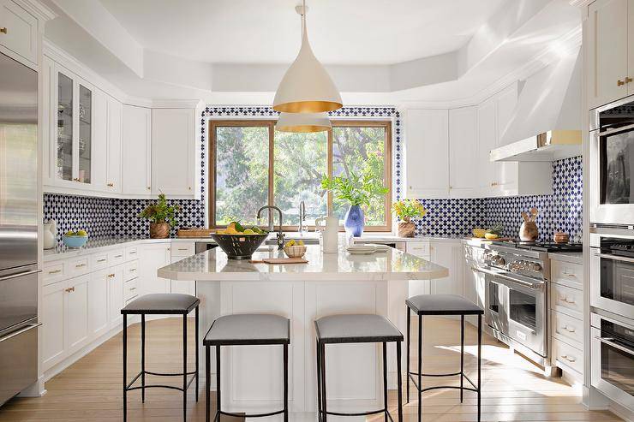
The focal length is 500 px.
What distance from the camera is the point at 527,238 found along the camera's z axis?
4332 millimetres

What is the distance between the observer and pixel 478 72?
4.78m

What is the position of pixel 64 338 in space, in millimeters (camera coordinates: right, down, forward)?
(-1874, 948, 3695)

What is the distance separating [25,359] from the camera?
302 cm

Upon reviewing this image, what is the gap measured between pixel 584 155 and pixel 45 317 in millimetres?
3723

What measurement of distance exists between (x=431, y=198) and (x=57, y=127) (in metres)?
4.01

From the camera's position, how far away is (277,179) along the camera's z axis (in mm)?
6371

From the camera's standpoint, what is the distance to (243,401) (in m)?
2.65

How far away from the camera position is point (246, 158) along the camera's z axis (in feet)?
21.0

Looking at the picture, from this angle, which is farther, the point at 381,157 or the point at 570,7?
the point at 381,157

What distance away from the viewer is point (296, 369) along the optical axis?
8.73ft

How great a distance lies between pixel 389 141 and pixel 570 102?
289 centimetres

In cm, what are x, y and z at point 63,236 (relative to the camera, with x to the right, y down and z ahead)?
(-213, 22, 418)

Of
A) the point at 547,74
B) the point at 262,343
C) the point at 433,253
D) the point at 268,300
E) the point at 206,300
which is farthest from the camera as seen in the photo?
the point at 433,253

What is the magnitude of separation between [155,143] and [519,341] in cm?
438

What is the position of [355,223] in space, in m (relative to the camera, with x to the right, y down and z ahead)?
(0.42, 0.14, 5.35)

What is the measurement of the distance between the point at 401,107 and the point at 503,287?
273cm

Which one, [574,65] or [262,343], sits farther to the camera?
[574,65]

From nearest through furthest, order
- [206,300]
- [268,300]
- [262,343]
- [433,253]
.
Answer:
[262,343] < [268,300] < [206,300] < [433,253]

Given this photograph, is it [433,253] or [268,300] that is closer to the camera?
[268,300]

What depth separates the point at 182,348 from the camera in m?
4.31

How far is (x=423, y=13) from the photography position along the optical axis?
4172mm

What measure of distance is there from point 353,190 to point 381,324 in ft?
12.4
